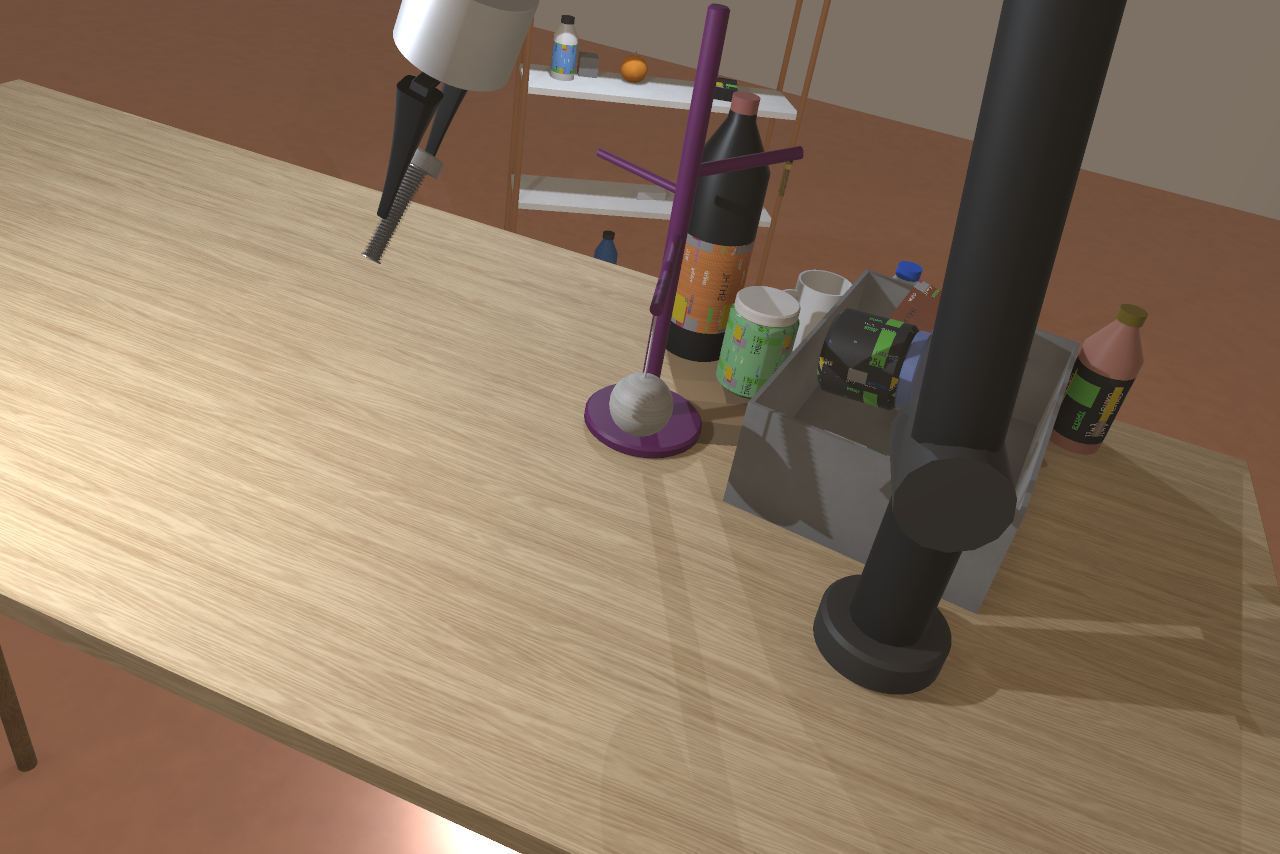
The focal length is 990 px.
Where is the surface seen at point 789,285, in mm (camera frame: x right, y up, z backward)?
(525, 497, -3474)

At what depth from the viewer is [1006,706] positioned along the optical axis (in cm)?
82.4

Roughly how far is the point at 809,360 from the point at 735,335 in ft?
0.29

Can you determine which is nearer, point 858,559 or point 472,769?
point 472,769

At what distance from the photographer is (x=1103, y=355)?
43.41 inches

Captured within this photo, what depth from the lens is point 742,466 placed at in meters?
0.96

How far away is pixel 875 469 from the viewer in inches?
35.11

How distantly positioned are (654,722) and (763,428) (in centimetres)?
30.2

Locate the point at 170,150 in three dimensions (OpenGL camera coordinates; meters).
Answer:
(-0.703, 0.414, -1.482)

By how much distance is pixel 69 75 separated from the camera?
13.374 ft

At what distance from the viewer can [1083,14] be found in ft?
1.76

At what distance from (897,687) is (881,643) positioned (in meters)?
0.04

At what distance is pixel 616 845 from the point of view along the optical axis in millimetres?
669

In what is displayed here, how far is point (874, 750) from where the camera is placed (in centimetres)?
76.7

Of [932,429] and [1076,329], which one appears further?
[1076,329]

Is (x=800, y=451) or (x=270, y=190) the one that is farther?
(x=270, y=190)

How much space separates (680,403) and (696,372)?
9.8cm

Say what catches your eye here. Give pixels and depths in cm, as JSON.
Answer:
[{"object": "jar", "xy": [873, 359], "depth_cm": 96.4}]
